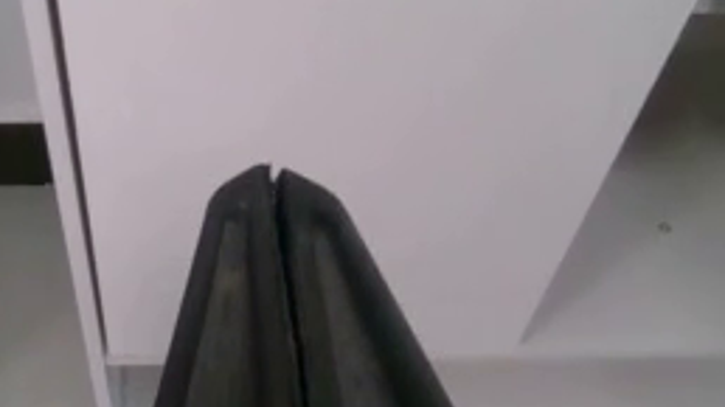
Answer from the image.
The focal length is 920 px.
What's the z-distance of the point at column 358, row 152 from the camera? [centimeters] It's 39.6 centimeters away.
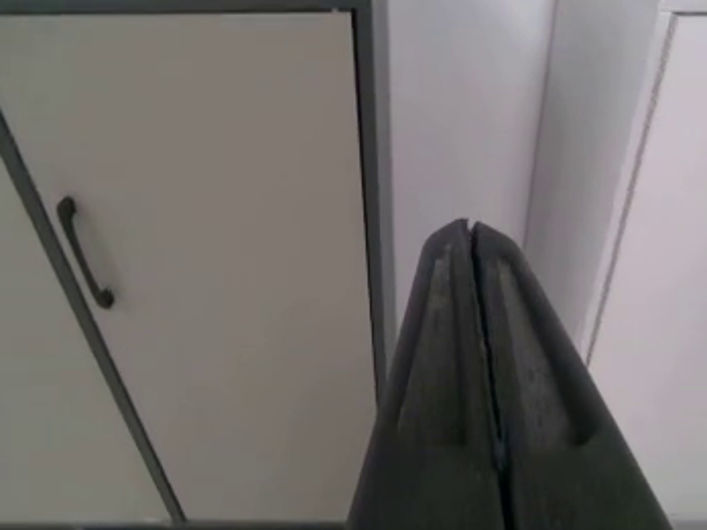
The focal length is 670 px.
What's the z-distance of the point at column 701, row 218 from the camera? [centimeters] It's 46.4 centimeters away.
